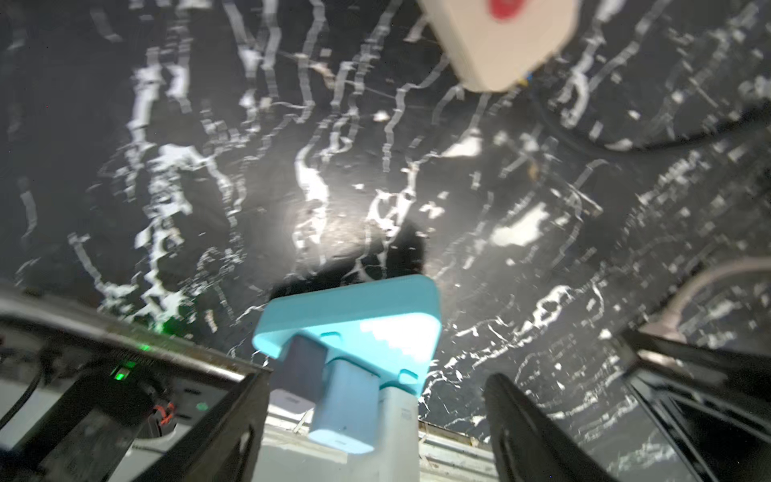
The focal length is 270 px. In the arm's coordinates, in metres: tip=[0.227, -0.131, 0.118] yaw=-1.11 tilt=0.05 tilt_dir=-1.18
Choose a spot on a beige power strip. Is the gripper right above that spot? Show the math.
Beige power strip: pixel (499, 37)
Spot straight below the gripper: (370, 237)
Error right in the picture ≈ 0.058 m
Error up in the picture ≈ 0.107 m
Picture right, in the arm's axes = (cos(yaw), sin(yaw)) = (cos(-1.11), sin(-1.11)) = (0.445, -0.896)
Picture up, in the arm's axes = (-sin(yaw), cos(yaw)) = (0.896, 0.445)
Move = error right * picture right + error up * picture up = 0.058 * (0.445, -0.896) + 0.107 * (0.896, 0.445) = (0.122, -0.004) m
Target = tip + move = (0.227, -0.131) + (0.122, -0.004) = (0.349, -0.135) m
Distance to move = sqrt(0.122^2 + (-0.004)^2) = 0.122 m
Lined up (within 0.02 m)? 0.122 >= 0.02, so no
